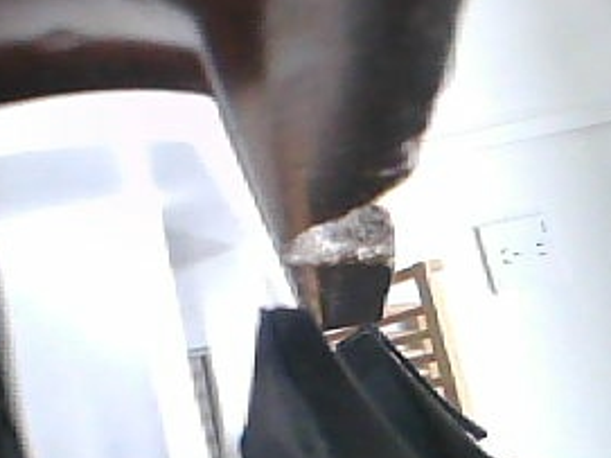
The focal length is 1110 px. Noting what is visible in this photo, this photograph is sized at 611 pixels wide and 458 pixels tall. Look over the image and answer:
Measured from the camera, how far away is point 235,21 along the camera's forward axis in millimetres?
80

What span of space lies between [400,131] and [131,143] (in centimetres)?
3.7

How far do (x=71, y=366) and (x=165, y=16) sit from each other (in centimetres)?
2.8

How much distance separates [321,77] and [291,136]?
0.53 inches

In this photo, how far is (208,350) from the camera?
0.134 metres

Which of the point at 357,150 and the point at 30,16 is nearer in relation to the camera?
the point at 30,16

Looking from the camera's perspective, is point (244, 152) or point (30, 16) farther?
point (244, 152)

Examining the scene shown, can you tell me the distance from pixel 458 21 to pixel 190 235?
0.032 metres

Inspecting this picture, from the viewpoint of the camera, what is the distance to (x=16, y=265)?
0.087 m

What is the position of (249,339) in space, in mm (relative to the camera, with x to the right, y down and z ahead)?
(-7, 12, 130)

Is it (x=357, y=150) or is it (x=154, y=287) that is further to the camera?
(x=357, y=150)

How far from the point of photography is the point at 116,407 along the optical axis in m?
0.087

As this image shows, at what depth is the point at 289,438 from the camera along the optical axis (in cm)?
9.8

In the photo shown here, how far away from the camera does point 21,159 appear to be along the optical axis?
0.080 m

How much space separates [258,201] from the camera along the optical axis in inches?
4.95

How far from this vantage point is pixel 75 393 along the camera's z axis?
8.6 cm

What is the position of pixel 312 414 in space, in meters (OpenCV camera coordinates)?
(0.000, 0.015, 0.097)

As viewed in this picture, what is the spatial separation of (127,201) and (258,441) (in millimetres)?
28

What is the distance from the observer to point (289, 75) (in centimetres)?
9.2

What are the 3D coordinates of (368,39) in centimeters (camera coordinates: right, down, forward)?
(0.5, -1.5, 8.8)
